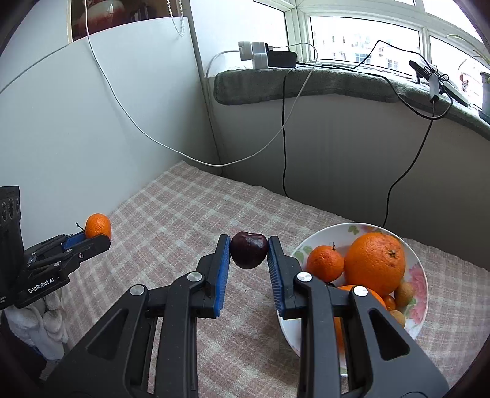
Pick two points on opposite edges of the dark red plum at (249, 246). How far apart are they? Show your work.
True size ≈ 2.4 cm
Opposite edges: (246, 269), (251, 232)
Apparent size = √((251 − 246)² + (269 − 232)²) = 37 px
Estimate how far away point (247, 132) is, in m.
0.448
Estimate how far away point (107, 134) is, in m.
0.302
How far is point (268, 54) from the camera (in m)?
0.327
